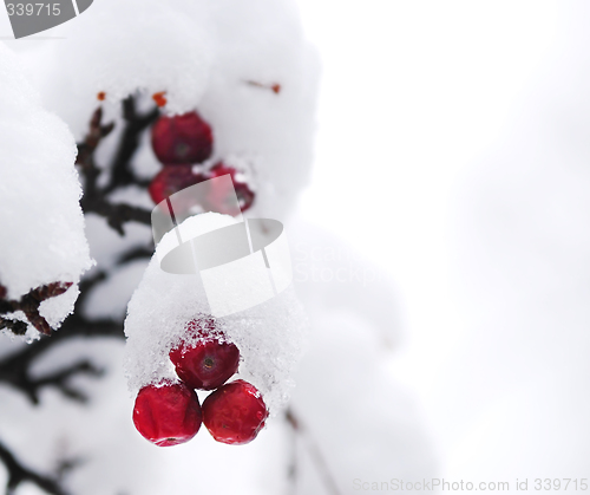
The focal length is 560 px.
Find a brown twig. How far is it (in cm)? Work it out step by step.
Pixel: (117, 167)
Opposite edges: (109, 225), (125, 99)
Size in pixels = sqrt((125 - 109)^2 + (225 - 99)^2) = 127 px
True size: about 2.7 cm
Depth = focal length * true size / size in pixels = 560 * 2.7 / 127 = 11.9 cm
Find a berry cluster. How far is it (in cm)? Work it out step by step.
Pixel: (182, 399)
Opposite edges: (145, 437), (238, 363)
Size in pixels = sqrt((238 - 145)^2 + (437 - 363)^2) = 119 px
True size: about 1.7 cm
Depth = focal length * true size / size in pixels = 560 * 1.7 / 119 = 8.0 cm
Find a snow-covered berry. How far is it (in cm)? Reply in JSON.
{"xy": [235, 412], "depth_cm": 8.1}
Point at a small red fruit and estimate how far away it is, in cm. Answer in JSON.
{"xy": [166, 414], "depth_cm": 8.0}
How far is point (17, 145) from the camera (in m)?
0.071
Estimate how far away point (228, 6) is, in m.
0.112
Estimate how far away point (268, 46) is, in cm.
11.0
